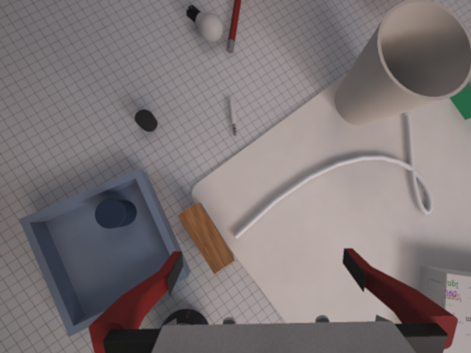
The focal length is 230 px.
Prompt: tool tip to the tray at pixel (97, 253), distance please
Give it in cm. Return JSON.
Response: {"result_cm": 19.4}

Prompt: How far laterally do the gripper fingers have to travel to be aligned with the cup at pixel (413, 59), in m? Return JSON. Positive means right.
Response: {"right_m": 0.168}

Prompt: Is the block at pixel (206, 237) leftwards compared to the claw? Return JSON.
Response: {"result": true}

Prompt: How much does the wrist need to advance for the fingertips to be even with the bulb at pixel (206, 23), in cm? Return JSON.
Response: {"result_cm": 16.0}

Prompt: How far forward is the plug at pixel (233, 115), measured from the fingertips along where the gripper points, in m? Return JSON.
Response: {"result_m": 0.149}

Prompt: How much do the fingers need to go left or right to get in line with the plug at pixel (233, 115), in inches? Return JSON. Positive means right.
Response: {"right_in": -1.0}

